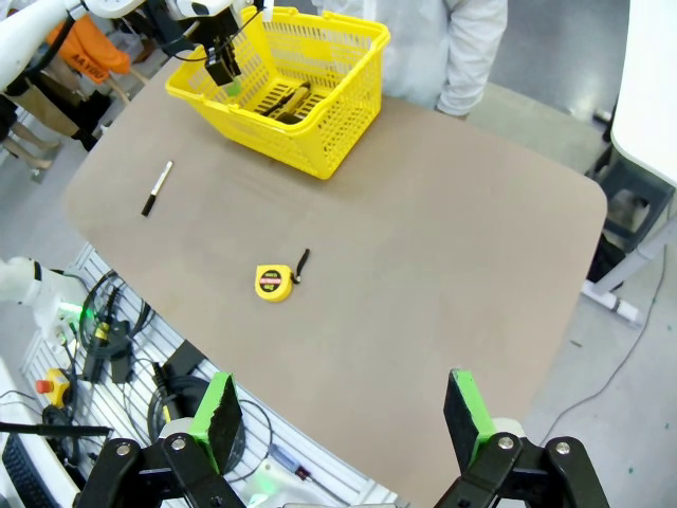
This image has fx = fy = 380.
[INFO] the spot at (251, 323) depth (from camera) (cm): 61
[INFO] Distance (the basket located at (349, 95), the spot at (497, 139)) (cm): 28
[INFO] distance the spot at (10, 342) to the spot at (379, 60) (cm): 282
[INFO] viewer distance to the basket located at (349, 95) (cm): 55
